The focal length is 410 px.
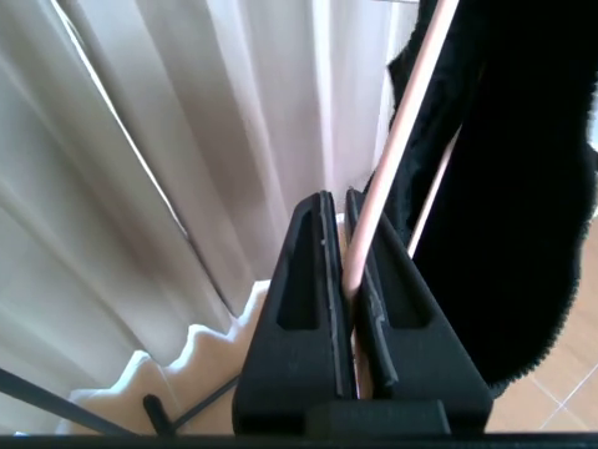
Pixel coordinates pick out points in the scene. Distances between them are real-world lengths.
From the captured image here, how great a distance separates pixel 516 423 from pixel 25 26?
4.358 ft

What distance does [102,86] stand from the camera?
65.1 cm

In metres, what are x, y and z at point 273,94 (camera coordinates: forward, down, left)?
(0.925, -0.296, 0.058)

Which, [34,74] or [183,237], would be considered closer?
[34,74]

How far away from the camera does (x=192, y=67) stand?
29.83 inches

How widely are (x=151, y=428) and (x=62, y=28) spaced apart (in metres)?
1.023

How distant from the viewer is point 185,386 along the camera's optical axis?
1.216 meters

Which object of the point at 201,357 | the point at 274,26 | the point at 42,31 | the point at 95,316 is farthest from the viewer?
the point at 201,357

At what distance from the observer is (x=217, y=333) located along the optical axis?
51.41 inches

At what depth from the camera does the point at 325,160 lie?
1.124 m

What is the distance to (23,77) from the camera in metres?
0.618

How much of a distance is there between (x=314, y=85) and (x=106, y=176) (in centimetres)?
48.3

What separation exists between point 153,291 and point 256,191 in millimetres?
381

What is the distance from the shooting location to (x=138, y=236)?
948mm

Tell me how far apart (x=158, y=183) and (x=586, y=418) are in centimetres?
120.2

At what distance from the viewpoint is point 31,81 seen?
0.629m

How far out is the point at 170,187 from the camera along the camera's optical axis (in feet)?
2.748

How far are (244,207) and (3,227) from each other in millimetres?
532

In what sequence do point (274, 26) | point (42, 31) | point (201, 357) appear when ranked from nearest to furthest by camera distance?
point (42, 31) → point (274, 26) → point (201, 357)

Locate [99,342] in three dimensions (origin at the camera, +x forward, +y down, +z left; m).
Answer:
(1.061, 0.307, 0.520)

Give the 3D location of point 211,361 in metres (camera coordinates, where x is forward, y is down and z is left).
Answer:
(1.253, 0.421, 0.270)

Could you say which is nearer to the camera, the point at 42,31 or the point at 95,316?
the point at 42,31

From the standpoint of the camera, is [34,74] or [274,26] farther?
[274,26]
